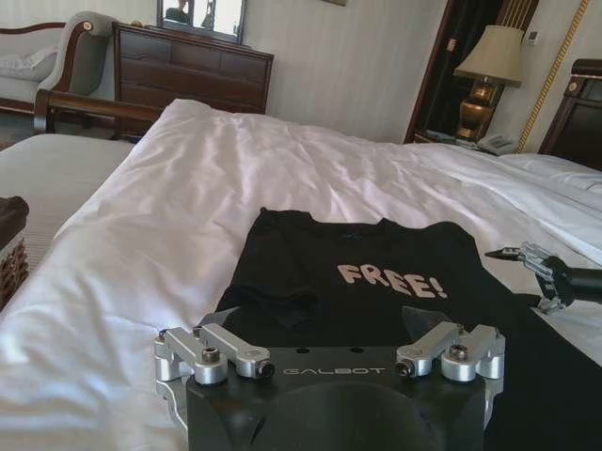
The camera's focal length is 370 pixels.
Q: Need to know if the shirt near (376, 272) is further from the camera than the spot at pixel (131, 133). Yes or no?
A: no
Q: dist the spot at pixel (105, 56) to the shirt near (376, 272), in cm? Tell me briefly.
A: As the crow flies, the spot at pixel (105, 56) to the shirt near (376, 272) is 315.7 centimeters.
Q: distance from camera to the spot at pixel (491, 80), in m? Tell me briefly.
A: Seen from the camera, the spot at pixel (491, 80) lies at a depth of 2.434 meters.
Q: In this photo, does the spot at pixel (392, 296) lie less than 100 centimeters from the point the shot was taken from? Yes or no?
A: yes
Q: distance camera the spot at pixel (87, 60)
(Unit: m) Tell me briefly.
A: The spot at pixel (87, 60) is at a depth of 2.590 meters.
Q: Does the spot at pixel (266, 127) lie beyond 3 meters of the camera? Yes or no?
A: no
